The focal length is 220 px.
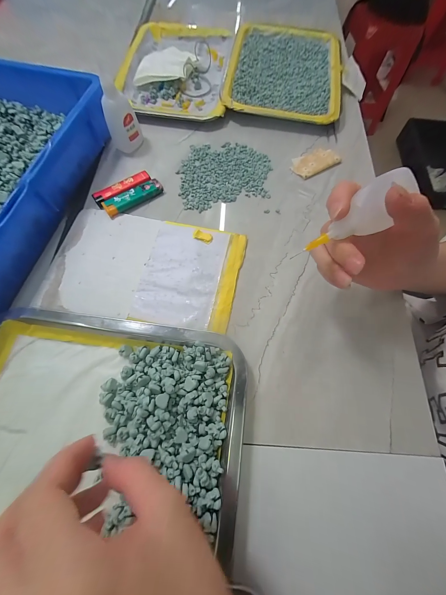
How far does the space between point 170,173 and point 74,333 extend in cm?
24.6

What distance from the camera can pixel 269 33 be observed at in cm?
43.6

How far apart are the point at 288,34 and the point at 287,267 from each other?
1.654ft

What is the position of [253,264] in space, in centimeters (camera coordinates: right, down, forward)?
(3.7, -3.9, 26.8)

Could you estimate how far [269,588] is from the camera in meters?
0.184

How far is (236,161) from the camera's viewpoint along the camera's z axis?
32.5cm

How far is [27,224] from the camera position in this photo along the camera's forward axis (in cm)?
24.6

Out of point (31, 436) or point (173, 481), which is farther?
point (31, 436)

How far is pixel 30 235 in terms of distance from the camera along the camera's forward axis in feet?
0.823

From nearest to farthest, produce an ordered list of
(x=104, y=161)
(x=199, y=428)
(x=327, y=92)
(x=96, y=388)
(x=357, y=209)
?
(x=357, y=209) < (x=199, y=428) < (x=96, y=388) < (x=104, y=161) < (x=327, y=92)

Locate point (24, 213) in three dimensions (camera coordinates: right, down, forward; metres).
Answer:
(-0.214, -0.091, 0.240)

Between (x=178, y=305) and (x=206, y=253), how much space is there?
0.072 m

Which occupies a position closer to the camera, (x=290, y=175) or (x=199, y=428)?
(x=199, y=428)

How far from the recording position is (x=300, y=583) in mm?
191

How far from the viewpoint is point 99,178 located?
32.0 centimetres

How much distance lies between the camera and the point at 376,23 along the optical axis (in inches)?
46.21

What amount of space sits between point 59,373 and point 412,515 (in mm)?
379

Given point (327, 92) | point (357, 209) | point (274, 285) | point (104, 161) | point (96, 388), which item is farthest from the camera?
point (327, 92)

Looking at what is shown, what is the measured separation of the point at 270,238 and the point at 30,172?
275 millimetres

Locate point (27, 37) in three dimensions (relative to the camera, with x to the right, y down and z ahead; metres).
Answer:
(-0.400, -0.530, 0.453)

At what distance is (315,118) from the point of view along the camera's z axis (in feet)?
1.124

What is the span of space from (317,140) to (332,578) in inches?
20.67

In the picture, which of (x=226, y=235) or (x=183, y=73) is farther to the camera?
(x=183, y=73)
